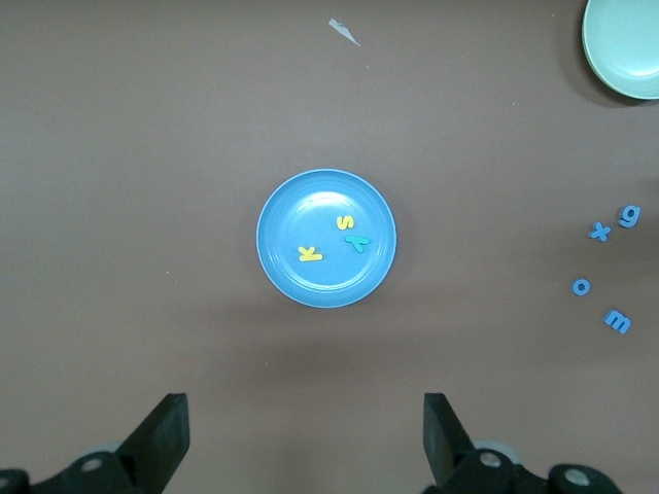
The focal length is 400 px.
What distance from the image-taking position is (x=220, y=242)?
23.22 inches

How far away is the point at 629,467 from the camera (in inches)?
24.95

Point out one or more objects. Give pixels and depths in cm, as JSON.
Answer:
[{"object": "blue plate", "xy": [299, 278], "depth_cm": 58.7}]

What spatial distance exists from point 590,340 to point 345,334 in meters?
0.379

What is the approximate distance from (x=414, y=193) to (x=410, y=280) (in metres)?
0.128

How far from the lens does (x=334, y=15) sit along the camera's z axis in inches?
21.88

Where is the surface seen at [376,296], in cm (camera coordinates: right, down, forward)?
(6.6, 6.8, 60.1)

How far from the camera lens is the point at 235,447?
0.625m

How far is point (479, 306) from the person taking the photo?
1.980 ft

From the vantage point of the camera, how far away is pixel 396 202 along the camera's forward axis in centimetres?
58.5

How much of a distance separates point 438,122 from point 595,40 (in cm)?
24.1

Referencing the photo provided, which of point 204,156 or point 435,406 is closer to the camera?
point 435,406

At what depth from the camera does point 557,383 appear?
61.8cm

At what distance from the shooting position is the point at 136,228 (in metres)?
0.587

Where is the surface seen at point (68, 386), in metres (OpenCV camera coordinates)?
(-0.409, 0.209, 0.612)

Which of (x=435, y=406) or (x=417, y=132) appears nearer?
(x=435, y=406)

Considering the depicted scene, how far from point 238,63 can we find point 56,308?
1.492ft

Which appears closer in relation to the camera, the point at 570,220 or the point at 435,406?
the point at 435,406
